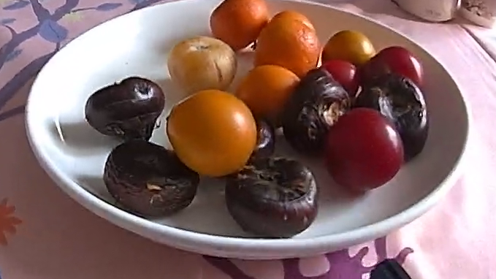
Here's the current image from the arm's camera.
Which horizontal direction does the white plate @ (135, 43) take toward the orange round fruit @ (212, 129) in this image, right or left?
right
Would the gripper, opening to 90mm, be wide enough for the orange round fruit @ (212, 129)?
Yes.
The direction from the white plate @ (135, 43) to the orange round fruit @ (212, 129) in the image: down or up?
down
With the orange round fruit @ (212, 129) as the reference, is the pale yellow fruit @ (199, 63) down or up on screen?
up
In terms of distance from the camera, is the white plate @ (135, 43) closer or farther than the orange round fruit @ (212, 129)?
farther
